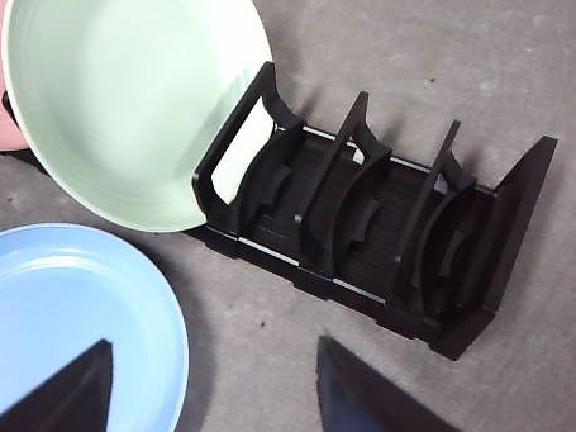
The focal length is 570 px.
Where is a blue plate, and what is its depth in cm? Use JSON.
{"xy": [25, 298], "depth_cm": 39.0}
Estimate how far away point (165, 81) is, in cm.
39.5
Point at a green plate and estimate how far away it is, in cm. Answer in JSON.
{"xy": [134, 43], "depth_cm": 38.1}
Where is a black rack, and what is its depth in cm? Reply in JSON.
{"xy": [374, 228], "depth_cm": 38.9}
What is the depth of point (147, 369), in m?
0.357
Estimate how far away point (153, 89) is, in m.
0.390
